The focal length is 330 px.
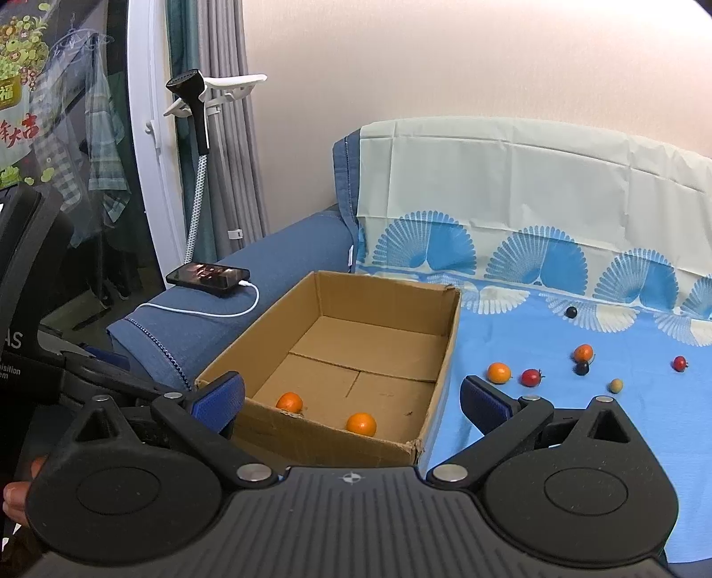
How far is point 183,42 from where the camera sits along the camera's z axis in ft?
2.436

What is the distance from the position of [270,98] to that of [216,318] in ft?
3.074

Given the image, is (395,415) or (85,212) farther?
(85,212)

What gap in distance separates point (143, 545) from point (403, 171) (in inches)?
34.11

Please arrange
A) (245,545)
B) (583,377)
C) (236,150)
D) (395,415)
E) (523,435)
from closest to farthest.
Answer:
(245,545)
(523,435)
(395,415)
(583,377)
(236,150)

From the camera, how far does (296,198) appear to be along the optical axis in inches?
46.59

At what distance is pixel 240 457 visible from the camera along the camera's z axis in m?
0.062

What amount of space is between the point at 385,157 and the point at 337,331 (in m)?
0.480

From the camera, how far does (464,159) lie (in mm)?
734

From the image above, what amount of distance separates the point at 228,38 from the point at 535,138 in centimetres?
104.6

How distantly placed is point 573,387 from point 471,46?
2.908 feet

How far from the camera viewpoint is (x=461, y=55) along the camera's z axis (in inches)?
28.25

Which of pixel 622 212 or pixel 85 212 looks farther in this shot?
pixel 85 212

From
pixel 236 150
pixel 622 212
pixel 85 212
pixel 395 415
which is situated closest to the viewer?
pixel 395 415

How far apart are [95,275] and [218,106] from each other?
1220mm

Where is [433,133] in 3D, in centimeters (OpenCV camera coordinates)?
(20.0, -41.5, 74.9)

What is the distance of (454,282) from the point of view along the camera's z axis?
2.660 feet

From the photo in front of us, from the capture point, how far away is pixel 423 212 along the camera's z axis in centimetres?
80.9

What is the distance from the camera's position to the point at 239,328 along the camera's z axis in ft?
1.646

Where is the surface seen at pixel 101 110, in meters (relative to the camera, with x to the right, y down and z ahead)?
(-1.136, -0.845, 0.995)

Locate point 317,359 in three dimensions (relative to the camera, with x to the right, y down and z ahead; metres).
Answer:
(-0.062, 0.106, 0.565)

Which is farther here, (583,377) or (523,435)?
(583,377)

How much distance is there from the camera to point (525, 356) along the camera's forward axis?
1.826 ft
